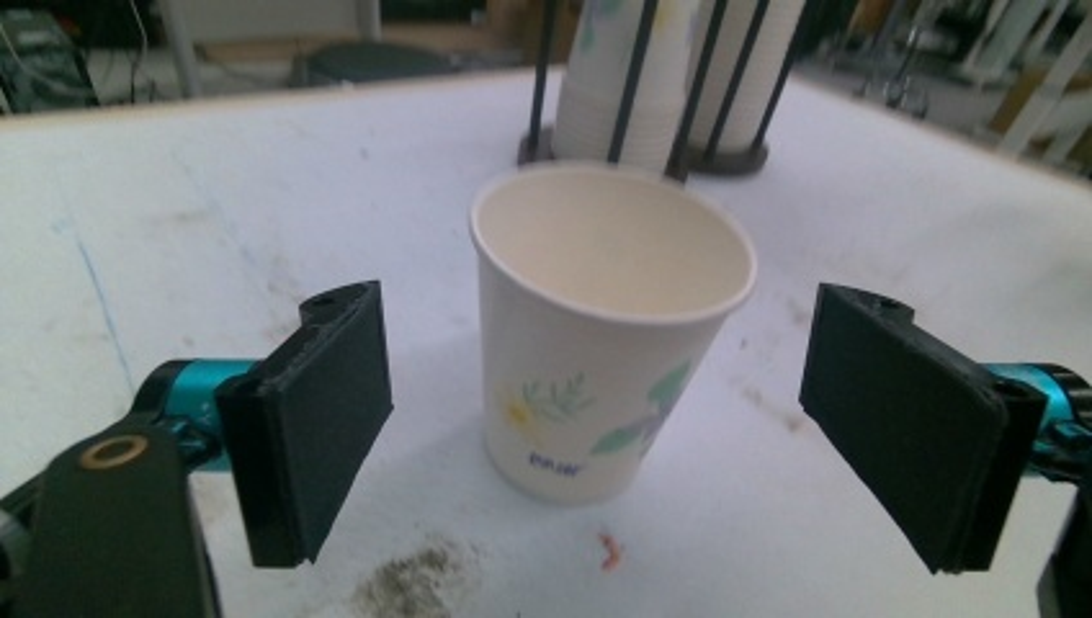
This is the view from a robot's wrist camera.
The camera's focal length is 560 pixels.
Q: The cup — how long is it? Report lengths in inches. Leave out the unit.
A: 3.7
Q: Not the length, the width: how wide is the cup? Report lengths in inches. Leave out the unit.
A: 2.3
